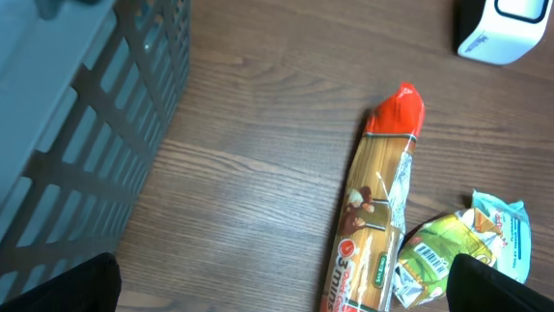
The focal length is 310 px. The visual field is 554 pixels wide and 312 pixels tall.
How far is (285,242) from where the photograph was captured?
1.123 feet

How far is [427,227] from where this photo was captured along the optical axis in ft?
1.18

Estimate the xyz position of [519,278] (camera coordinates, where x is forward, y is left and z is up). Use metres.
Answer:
(0.339, -0.268, -0.135)

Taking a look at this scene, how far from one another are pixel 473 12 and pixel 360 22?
145mm

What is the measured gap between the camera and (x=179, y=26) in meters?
0.22

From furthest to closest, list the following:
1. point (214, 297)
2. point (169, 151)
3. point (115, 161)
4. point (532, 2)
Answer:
point (532, 2)
point (169, 151)
point (214, 297)
point (115, 161)

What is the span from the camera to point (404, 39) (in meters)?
0.43

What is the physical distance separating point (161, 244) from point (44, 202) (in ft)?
0.67

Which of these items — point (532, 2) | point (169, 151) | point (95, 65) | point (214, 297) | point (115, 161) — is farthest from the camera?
point (532, 2)

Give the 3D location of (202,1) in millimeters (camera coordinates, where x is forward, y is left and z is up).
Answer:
(394, 94, 194)

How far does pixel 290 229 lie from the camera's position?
34.7 centimetres

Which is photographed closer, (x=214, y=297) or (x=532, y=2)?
(x=214, y=297)

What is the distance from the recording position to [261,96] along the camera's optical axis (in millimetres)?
377

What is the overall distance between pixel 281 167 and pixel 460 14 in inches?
13.42

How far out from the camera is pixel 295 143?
1.214 feet

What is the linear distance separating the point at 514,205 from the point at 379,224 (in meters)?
0.22

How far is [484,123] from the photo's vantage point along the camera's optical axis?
1.378ft

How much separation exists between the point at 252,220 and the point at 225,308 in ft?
0.30

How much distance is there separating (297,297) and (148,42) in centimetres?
28.1

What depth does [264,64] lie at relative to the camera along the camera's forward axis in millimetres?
387

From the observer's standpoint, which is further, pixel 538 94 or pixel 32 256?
pixel 538 94

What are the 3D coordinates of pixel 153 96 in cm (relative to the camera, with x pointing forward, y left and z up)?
(22.7, 8.9, 4.3)

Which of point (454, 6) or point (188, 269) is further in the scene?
point (454, 6)
